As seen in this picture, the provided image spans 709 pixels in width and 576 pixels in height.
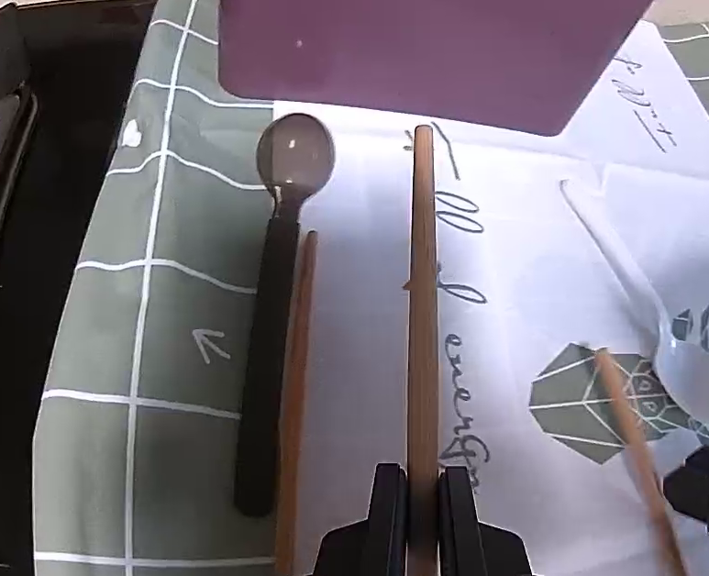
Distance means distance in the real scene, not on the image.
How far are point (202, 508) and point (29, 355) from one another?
8.0 cm

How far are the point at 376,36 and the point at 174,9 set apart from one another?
0.117 metres

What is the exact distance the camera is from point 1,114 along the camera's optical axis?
208 mm

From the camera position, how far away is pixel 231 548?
0.151 m

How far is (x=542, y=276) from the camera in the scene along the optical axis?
0.749ft

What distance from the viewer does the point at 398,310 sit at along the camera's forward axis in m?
0.208

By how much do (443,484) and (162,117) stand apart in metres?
0.180

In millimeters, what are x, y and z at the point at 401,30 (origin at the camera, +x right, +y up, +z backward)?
(17, 108, -219)

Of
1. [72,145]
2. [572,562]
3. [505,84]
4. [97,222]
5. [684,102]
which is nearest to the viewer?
[572,562]

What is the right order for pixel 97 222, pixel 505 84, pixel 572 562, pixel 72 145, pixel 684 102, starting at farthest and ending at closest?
pixel 684 102, pixel 505 84, pixel 72 145, pixel 97 222, pixel 572 562

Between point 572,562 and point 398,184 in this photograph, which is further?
point 398,184

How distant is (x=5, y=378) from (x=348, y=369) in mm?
121

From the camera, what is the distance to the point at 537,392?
201 mm

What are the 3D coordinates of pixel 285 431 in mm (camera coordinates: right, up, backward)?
(-22, -45, -174)

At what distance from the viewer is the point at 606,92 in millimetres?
315

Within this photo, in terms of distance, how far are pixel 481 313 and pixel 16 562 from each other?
0.188 m

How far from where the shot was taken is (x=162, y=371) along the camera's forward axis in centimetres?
16.7

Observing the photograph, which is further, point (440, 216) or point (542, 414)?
point (440, 216)

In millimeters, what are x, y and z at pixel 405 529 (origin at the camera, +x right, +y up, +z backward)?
(9, -46, -101)

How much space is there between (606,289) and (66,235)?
225mm

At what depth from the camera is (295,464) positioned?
17.0cm

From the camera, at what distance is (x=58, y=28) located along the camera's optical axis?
25.6 cm

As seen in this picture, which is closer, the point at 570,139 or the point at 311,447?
the point at 311,447
